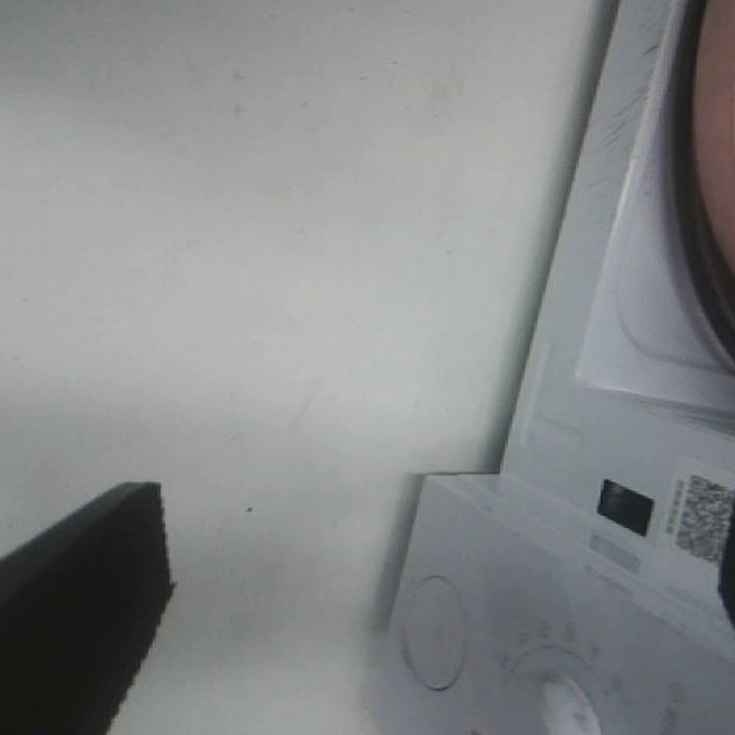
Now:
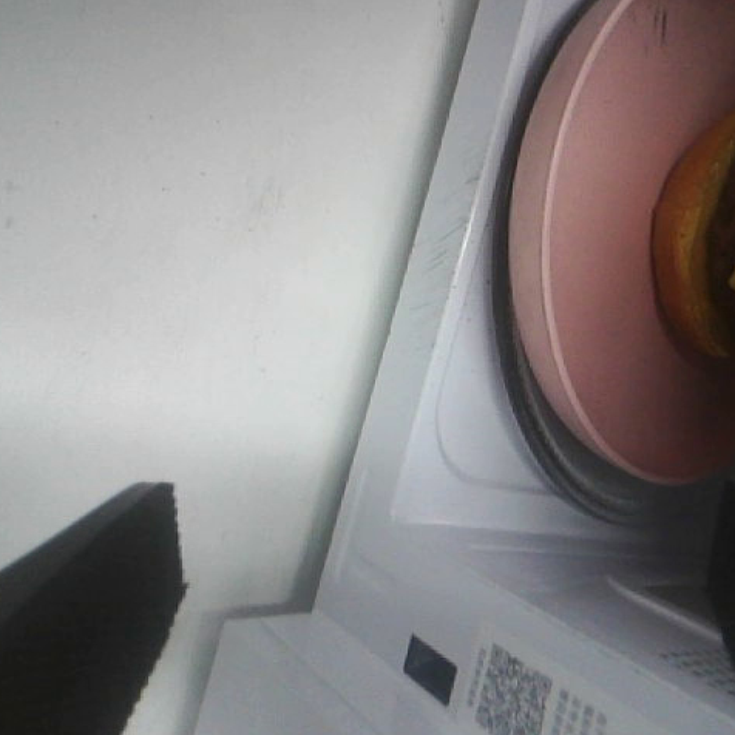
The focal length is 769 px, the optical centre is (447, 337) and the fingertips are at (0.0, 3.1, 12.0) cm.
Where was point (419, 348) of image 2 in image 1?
[599, 220]
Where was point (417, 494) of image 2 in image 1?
[601, 360]
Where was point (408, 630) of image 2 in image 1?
[600, 476]
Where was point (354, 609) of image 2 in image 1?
[542, 465]
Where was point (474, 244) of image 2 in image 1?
[655, 113]
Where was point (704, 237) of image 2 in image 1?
out of view
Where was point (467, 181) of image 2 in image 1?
[646, 51]
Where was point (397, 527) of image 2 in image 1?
[583, 390]
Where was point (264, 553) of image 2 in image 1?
[453, 424]
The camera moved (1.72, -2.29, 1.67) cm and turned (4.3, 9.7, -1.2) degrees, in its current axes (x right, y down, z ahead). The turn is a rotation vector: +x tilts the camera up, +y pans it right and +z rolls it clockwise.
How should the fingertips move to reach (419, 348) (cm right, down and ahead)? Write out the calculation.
Same point in image 1: (599, 220)
Lens distortion: small
Without the rotation = (599, 220) rotated by (-4.3, -9.7, 1.2) degrees = (468, 282)
Parallax in y = 282 - 348 = -66 px
Pixels from centre = 282 - 337 = -55 px
Depth = (focal length * move down - pixels from centre * move ahead) / parallax = (769 * (-2.29) - (-55) * 1.67) / (-66) = (-1761.01 - (-91.85)) / (-66) = -1669.16 / (-66) = 25.3 cm
Right of the camera = (x - centre x) * depth / focal length = (419 - 447) * 25.3 / 769 = -0.9 cm
Down from the camera = (y - centre y) * depth / focal length = (348 - 337) * 25.3 / 769 = 0.4 cm
From the fingertips = (right, down, depth) - fingertips = (-0.9, 0.4, 25.3) - (0.0, 3.1, 12.0) = (-0.9, -2.7, 13.3) cm
Between the fingers? no
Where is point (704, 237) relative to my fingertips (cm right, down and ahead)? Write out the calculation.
Same point in image 1: out of view, so can't triangulate
Depth by eye ≈ 30.5 cm
Right of the camera = (x - centre x) * depth / focal length = (704 - 447) * 30.5 / 769 = 10.2 cm
Down from the camera = (y - centre y) * depth / focal length = (237 - 337) * 30.5 / 769 = -4.0 cm
From the fingertips = (right, down, depth) - fingertips = (10.2, -4.0, 30.5) - (0.0, 3.1, 12.0) = (10.2, -7.1, 18.5) cm
Between the fingers? no
